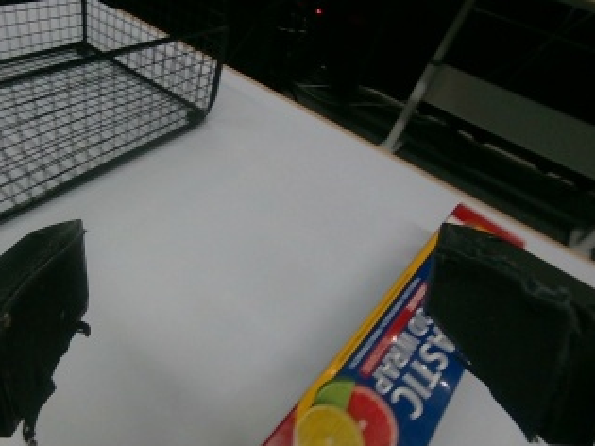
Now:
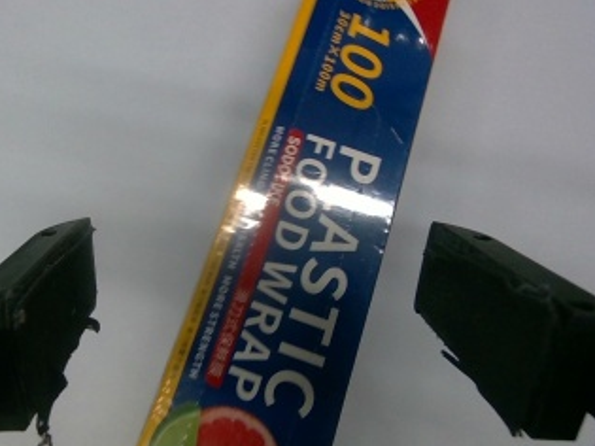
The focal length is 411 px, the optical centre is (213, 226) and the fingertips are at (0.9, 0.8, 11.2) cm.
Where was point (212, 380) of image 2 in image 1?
[362, 374]
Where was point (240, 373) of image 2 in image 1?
[380, 377]
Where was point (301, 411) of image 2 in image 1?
[411, 415]
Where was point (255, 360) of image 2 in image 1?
[389, 375]
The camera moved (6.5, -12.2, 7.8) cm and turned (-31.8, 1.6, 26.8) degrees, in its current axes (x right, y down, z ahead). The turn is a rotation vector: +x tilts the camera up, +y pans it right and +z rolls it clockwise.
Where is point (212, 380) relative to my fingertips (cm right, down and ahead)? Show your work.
Match in image 1: (362, 374)
Lens distortion: small
Without the rotation = (362, 374) rotated by (31.8, -1.6, -26.8) degrees = (347, 66)
Shift in y = 66 - 380 = -314 px
Pixels from centre = 66 - 226 = -160 px
Depth = (focal length × move down - pixels from centre × move ahead) / shift = (411 × (-12.2) - (-160) × 7.8) / (-314) = (-5014.2 - (-1248)) / (-314) = -3766.2 / (-314) = 12.0 cm
Right of the camera = (x - centre x) × depth / focal length = (212 - 213) × 12.0 / 411 = 0.0 cm
Down from the camera = (y - centre y) × depth / focal length = (380 - 226) × 12.0 / 411 = 4.5 cm
From the fingertips = (right, down, depth) - fingertips = (0.0, 4.5, 12.0) - (0.9, 0.8, 11.2) = (-0.9, 3.7, 0.8) cm
Between the fingers? no
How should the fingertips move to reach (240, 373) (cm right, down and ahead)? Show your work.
Match in image 1: (380, 377)
Lens distortion: small
Without the rotation = (380, 377) rotated by (31.8, -1.6, -26.8) degrees = (364, 60)
Shift in y = 60 - 373 = -313 px
Pixels from centre = 60 - 226 = -166 px
Depth = (focal length × move down - pixels from centre × move ahead) / shift = (411 × (-12.2) - (-166) × 7.8) / (-313) = (-5014.2 - (-1294.8)) / (-313) = -3719.4 / (-313) = 11.9 cm
Right of the camera = (x - centre x) × depth / focal length = (240 - 213) × 11.9 / 411 = 0.8 cm
Down from the camera = (y - centre y) × depth / focal length = (373 - 226) × 11.9 / 411 = 4.3 cm
From the fingertips = (right, down, depth) - fingertips = (0.8, 4.3, 11.9) - (0.9, 0.8, 11.2) = (-0.1, 3.5, 0.7) cm
Between the fingers? no
